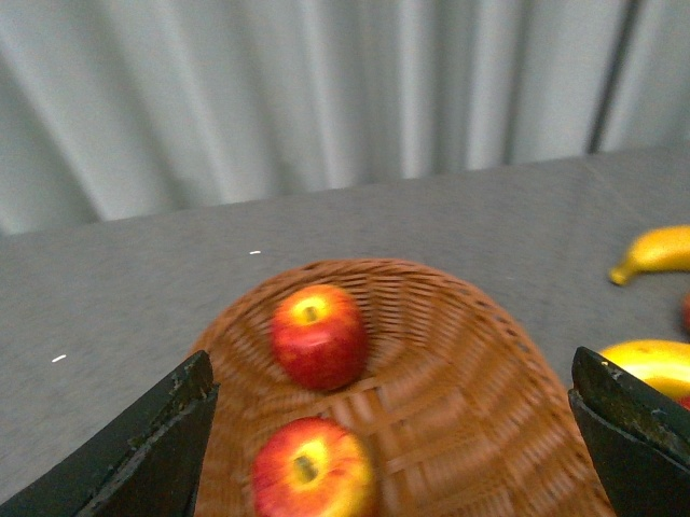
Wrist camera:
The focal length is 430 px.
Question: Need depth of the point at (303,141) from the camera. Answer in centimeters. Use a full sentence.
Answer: The depth of the point at (303,141) is 55.8 centimeters.

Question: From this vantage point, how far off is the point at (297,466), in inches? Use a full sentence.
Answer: Along the camera's viewing axis, the point at (297,466) is 8.9 inches out.

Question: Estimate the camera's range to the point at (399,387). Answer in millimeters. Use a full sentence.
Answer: Seen from the camera, the point at (399,387) lies at a depth of 319 millimeters.

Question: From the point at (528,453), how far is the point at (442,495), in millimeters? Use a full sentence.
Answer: From the point at (528,453) to the point at (442,495) it is 58 millimeters.

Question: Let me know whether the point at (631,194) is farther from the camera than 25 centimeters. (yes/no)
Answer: yes

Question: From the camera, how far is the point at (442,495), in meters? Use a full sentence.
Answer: The point at (442,495) has a depth from the camera of 0.262 meters.

